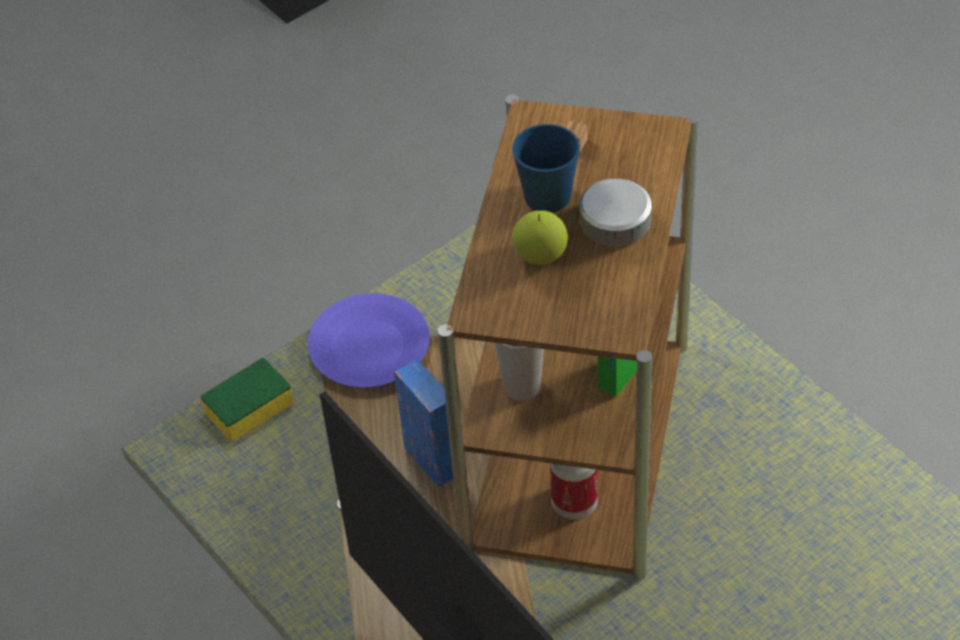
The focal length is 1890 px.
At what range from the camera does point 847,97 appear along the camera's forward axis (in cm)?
395.3

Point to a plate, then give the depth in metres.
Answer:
(367,339), 2.756 metres

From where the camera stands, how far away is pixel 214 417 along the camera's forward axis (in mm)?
2654

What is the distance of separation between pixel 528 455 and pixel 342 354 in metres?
0.50

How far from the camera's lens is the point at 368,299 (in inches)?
109.78

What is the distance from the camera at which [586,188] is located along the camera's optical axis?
230.7 cm

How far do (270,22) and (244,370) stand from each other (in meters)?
1.69

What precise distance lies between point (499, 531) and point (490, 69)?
1.75 m

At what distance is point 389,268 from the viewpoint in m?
3.71

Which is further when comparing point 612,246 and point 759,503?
point 759,503

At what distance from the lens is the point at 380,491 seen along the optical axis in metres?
2.15

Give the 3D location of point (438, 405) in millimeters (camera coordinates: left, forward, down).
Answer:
(54, 2463, 111)

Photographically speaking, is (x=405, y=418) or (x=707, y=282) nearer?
(x=405, y=418)

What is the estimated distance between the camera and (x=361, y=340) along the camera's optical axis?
9.039ft

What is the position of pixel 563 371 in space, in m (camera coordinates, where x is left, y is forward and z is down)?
(-0.106, 2.406, 0.065)

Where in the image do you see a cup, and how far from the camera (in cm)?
(546,165), 230.1 cm

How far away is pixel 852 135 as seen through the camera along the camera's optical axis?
3879 mm

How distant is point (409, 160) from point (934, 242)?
106.6cm

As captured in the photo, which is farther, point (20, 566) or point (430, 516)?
point (20, 566)
